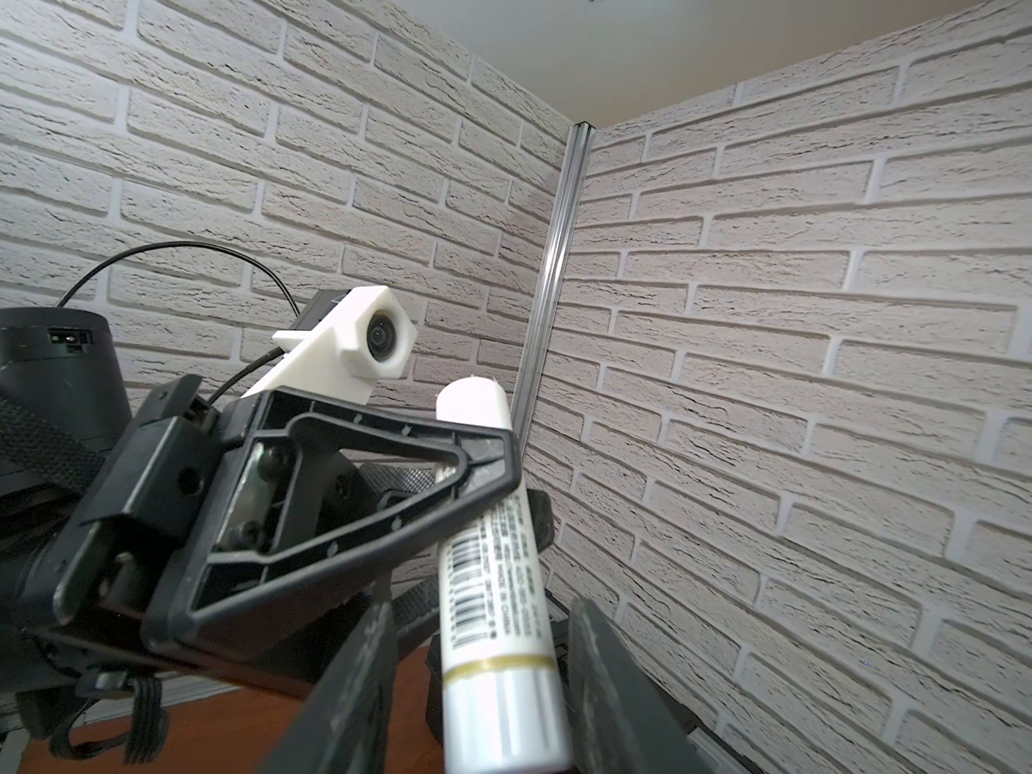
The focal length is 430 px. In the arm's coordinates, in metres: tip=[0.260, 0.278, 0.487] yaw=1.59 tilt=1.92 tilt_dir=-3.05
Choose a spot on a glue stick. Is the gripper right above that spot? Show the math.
Glue stick: pixel (504, 705)
Spot straight below the gripper: (487, 627)
Gap right in the picture ≈ 0.005 m
Gap up in the picture ≈ -0.011 m
Picture right, in the arm's axes = (cos(yaw), sin(yaw)) = (cos(1.59), sin(1.59)) = (-0.019, 1.000)
Picture up, in the arm's axes = (-sin(yaw), cos(yaw)) = (-1.000, -0.019)
Move = gap right × picture right + gap up × picture up = 0.005 × (-0.019, 1.000) + (-0.011) × (-1.000, -0.019) = (0.011, 0.005) m
Goal = tip + move = (0.260, 0.278) + (0.011, 0.005) = (0.271, 0.283) m
Length of the move = √(0.011² + 0.005²) = 0.012 m
Lined up (within 0.02 m)? 0.012 < 0.02, so yes
